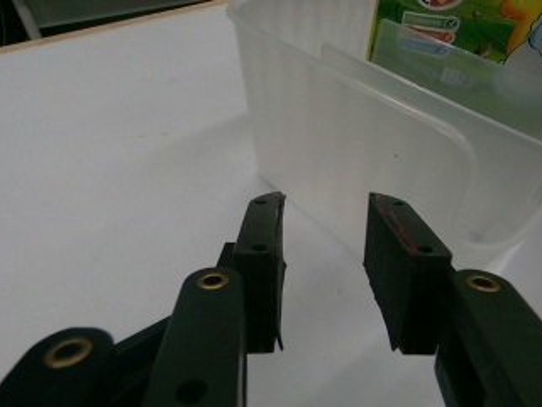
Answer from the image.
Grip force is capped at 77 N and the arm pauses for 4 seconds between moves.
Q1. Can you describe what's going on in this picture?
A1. A dark gripper with two open jaws is held over a white surface. In front of it stands a translucent plastic container, with a colourful green and yellow item visible at the top right. Nothing is held between the jaws.

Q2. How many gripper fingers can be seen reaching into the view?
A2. Two gripper fingers can be seen.

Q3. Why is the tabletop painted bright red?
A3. It isn't red; it's white.

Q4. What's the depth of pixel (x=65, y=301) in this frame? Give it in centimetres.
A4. About 16.2 cm.

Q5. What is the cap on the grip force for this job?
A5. The grip force is capped at 77 N.

